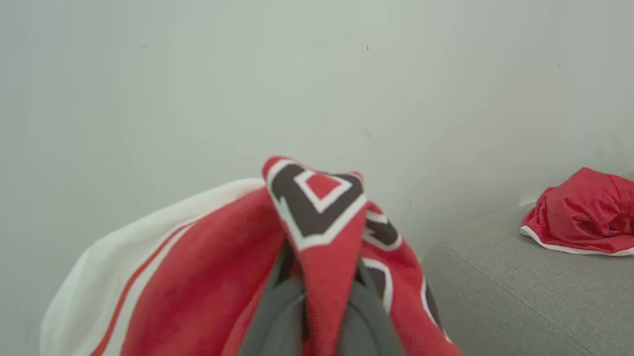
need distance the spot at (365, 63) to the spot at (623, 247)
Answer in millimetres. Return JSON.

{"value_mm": 467}

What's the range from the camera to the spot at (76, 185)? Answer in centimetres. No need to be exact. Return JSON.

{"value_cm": 52}

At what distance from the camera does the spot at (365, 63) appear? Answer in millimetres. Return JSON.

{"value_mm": 672}

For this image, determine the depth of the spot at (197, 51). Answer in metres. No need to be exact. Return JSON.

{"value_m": 0.53}

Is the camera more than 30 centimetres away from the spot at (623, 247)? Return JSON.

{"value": true}

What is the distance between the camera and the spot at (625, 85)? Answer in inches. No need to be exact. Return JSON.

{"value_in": 43}

